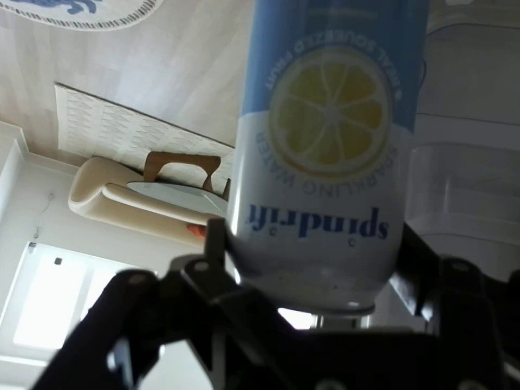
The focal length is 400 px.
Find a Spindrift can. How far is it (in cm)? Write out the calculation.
Position in the image: (326, 123)
Edge pixels: (237, 140), (407, 160)
Apparent size = sqrt((407 - 237)^2 + (160 - 140)^2) = 171 px
Actual size ≈ 5.6 cm
Distance from the camera = focal length * actual size / apparent size = 400 * 5.6 / 171 = 13.1 cm
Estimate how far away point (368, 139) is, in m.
0.122
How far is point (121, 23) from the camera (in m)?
2.189
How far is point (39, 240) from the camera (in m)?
5.191
